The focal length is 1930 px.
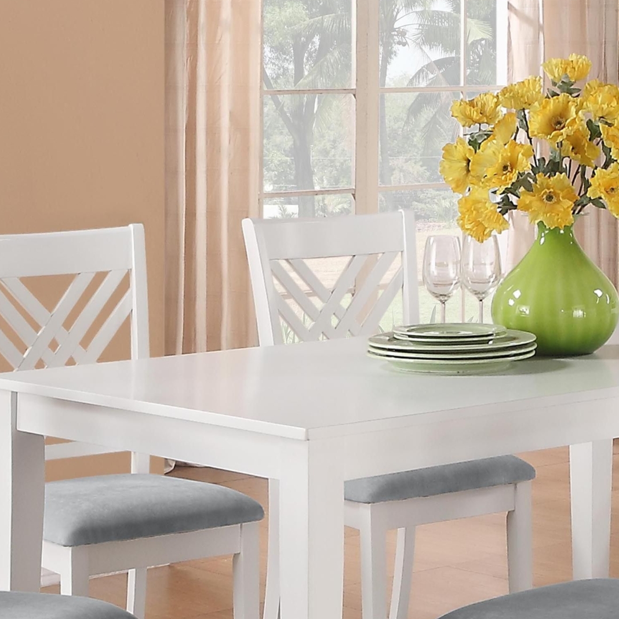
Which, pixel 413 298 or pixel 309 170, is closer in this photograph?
pixel 413 298

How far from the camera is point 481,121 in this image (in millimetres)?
3133

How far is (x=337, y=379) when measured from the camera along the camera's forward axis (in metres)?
3.02

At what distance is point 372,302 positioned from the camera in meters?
4.18

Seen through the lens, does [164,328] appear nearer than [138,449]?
No

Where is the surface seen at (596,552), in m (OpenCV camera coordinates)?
(0.52, 0.44, 3.45)

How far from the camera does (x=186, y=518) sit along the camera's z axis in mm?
3412

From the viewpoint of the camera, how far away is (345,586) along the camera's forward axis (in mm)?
5028

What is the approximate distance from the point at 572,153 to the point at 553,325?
301mm

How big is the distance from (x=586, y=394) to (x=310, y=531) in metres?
0.53

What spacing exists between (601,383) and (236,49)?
3750 mm

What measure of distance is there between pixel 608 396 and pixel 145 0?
2.56 meters

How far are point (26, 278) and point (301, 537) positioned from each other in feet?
8.15

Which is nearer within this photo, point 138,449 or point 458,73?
point 138,449

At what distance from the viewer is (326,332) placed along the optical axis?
4.07 meters

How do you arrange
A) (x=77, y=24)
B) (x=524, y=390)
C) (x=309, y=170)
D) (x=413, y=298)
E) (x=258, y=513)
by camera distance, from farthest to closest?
(x=309, y=170) > (x=77, y=24) > (x=413, y=298) > (x=258, y=513) > (x=524, y=390)

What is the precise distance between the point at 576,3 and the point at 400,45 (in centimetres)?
76

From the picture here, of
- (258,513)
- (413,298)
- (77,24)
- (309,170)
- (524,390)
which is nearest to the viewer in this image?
(524,390)

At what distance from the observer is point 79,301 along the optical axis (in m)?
4.46

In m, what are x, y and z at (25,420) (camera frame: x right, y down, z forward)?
(-0.44, 0.17, 3.02)

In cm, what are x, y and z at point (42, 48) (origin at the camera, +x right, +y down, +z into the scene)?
(-66, -64, 492)

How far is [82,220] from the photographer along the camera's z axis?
5030mm

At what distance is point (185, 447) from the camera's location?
2.77 meters
